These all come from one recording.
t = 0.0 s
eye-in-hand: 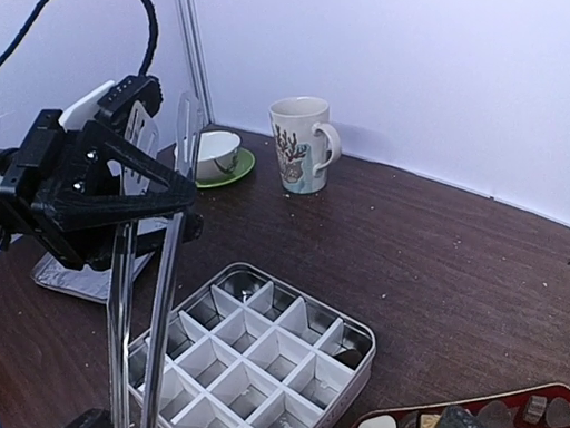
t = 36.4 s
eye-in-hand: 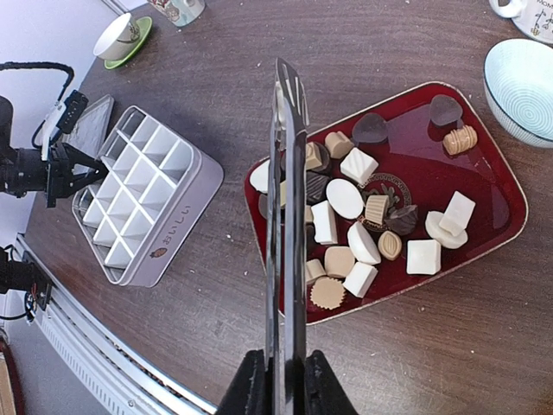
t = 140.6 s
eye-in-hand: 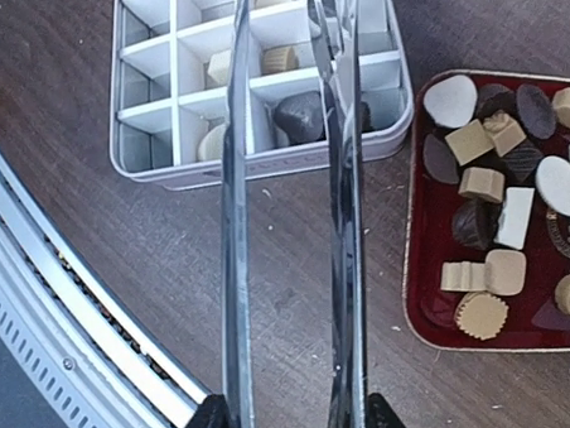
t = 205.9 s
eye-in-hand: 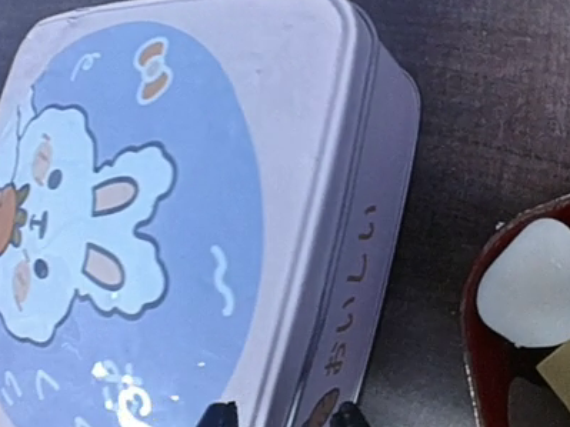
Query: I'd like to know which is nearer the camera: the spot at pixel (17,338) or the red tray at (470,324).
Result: The red tray at (470,324).
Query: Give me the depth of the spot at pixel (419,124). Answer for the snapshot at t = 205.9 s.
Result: I'd estimate 16 cm.
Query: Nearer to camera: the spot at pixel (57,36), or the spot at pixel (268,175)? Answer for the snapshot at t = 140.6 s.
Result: It's the spot at pixel (268,175).
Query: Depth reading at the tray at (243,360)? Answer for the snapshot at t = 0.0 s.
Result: It's about 31 cm away.
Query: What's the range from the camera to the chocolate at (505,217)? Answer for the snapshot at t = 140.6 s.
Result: Estimated at 23 cm.
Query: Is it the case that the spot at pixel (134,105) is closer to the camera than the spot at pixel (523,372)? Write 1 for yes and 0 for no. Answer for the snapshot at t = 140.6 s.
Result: 0
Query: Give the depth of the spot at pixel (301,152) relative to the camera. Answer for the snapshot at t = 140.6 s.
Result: It's roughly 23 cm from the lens.
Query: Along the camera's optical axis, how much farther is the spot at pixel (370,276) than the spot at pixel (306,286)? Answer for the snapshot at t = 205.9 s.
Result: That's about 3 cm.
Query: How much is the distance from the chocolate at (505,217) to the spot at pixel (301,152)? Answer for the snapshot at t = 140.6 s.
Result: Close to 12 cm.
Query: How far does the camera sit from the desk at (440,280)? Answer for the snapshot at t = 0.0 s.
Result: Looks like 44 cm.
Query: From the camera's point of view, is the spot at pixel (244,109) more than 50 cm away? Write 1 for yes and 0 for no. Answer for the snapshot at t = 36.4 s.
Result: 0
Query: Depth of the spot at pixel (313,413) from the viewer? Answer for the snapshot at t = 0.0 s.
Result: Maybe 27 cm.
